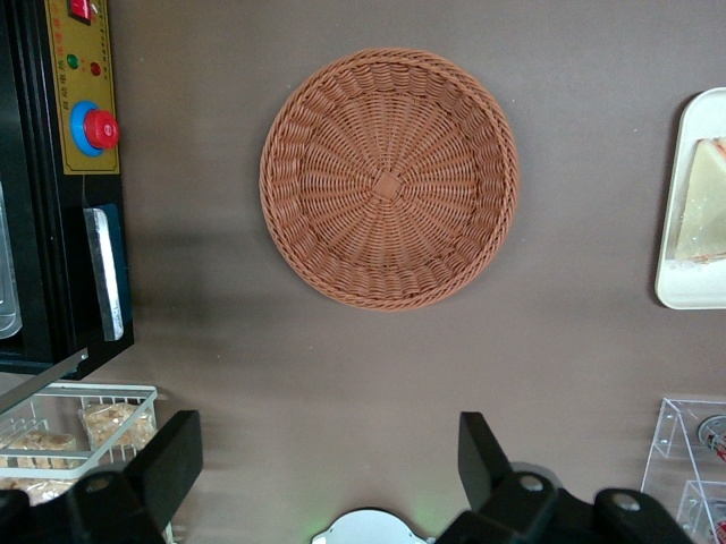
**The basket at (387, 177) left of the gripper?
A: Yes
B: No**
B

**Based on the wrist camera, what up or down move of the end effector aligns it with the basket at (387, 177)?
A: down by 11 cm
B: up by 11 cm**
B

**How far in front of the tool tip does the basket at (387, 177) sit along the approach axis, ignoring sideways offset?
A: 40 cm
B: 24 cm
C: 15 cm**
A

